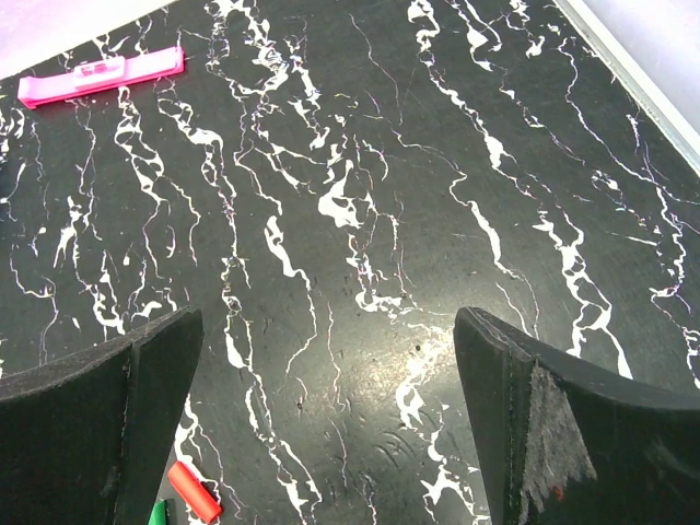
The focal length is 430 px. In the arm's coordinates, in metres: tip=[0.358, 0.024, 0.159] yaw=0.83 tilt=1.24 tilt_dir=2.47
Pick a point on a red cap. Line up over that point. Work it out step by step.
Red cap: at (194, 493)
Spot straight below the gripper: (376, 367)
Offset right in the picture ≈ -0.115 m
Offset up in the picture ≈ -0.076 m
Picture right, in the arm's axes = (cos(yaw), sin(yaw)) = (cos(0.83), sin(0.83)) = (0.675, 0.738)
Picture up, in the arm's axes = (-sin(yaw), cos(yaw)) = (-0.738, 0.675)
Move = offset right * picture right + offset up * picture up = -0.115 * (0.675, 0.738) + (-0.076) * (-0.738, 0.675) = (-0.022, -0.136) m
New position = tip + move = (0.358, 0.024) + (-0.022, -0.136) = (0.336, -0.112) m
Distance to move = sqrt((-0.022)^2 + (-0.136)^2) = 0.138 m
Lined up before moving (within 0.02 m)? 0.138 >= 0.02, so no
